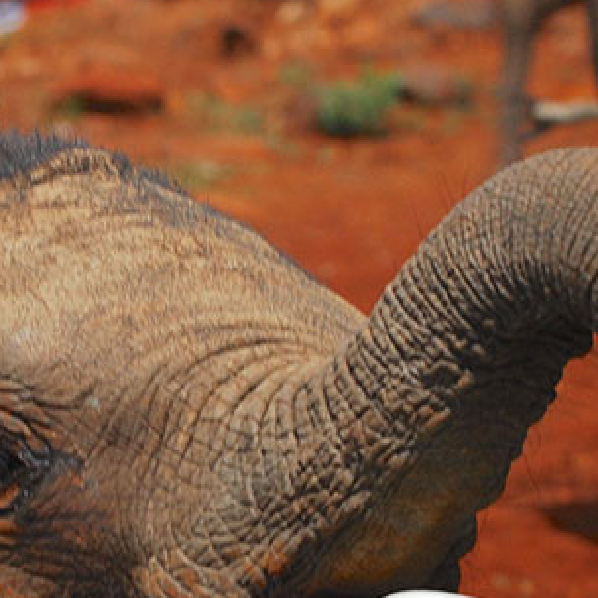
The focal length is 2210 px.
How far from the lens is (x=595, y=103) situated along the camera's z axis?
9421mm

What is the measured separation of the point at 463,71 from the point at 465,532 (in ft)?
30.3

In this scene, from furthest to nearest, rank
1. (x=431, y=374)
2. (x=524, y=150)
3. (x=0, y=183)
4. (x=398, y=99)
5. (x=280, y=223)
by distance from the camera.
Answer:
1. (x=398, y=99)
2. (x=280, y=223)
3. (x=524, y=150)
4. (x=0, y=183)
5. (x=431, y=374)

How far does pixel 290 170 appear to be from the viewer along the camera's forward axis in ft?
31.9

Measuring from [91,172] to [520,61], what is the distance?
18.0 ft

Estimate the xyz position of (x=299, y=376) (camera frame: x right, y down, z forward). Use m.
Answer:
(0.00, 0.07, 1.92)

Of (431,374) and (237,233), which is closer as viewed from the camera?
(431,374)

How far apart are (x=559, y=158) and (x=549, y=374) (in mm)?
178

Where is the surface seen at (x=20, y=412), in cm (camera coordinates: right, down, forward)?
(-25, 10, 198)

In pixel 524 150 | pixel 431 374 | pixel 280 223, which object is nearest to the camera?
pixel 431 374

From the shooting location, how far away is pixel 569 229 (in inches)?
66.0

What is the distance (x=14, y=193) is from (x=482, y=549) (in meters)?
3.21

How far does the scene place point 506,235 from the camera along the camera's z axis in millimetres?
1703

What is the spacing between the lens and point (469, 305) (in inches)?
68.2

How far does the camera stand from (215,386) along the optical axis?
6.38 feet

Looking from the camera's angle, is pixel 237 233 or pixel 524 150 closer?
pixel 237 233

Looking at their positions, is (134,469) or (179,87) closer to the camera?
(134,469)

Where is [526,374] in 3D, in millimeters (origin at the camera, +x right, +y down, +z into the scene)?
(182, 61, 1777)

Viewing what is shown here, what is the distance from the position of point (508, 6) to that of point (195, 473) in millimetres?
5828

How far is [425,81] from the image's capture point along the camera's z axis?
1057cm

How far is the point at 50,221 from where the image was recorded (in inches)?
83.4

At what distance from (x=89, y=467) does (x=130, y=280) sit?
18 cm

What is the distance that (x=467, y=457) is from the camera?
71.2 inches
